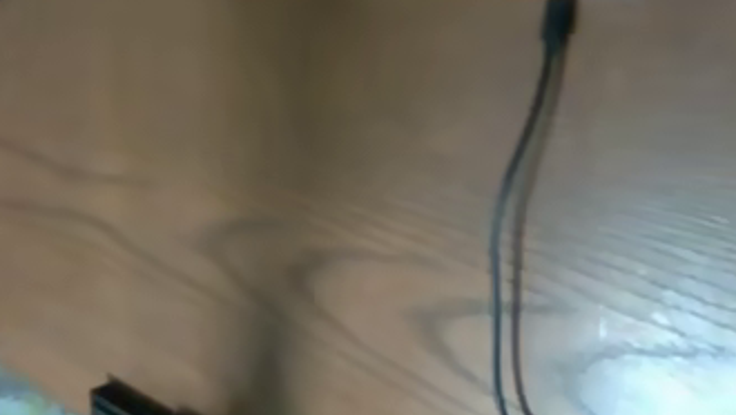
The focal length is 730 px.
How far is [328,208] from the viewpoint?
48.8 cm

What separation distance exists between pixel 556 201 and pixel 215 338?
32.1cm

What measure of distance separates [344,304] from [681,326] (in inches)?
8.89

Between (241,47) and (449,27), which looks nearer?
(449,27)

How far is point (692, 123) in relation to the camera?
328mm

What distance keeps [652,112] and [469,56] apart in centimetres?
10.9

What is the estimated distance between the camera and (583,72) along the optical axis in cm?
36.0

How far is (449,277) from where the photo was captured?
43.3 centimetres

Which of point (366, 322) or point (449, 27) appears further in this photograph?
point (366, 322)

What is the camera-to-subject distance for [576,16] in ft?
1.176

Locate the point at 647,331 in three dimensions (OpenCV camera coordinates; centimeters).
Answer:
(14.4, 6.4, 35.6)

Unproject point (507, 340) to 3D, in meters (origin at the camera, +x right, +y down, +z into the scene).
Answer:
(0.082, 0.077, 0.412)

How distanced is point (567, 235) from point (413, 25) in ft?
0.497

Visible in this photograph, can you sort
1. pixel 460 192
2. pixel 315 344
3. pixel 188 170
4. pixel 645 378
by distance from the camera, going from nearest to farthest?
pixel 645 378, pixel 460 192, pixel 315 344, pixel 188 170

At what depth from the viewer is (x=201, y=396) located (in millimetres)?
614

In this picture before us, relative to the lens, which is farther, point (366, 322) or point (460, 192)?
point (366, 322)

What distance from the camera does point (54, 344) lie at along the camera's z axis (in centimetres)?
75.9

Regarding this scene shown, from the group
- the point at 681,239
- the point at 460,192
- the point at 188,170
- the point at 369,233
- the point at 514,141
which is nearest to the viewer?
the point at 681,239

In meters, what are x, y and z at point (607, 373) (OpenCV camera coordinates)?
(0.129, 0.089, 0.375)

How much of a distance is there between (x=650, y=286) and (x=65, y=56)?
53.7 centimetres

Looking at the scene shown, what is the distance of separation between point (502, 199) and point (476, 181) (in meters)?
0.020

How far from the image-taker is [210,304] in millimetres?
586

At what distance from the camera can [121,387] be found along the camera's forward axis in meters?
0.691
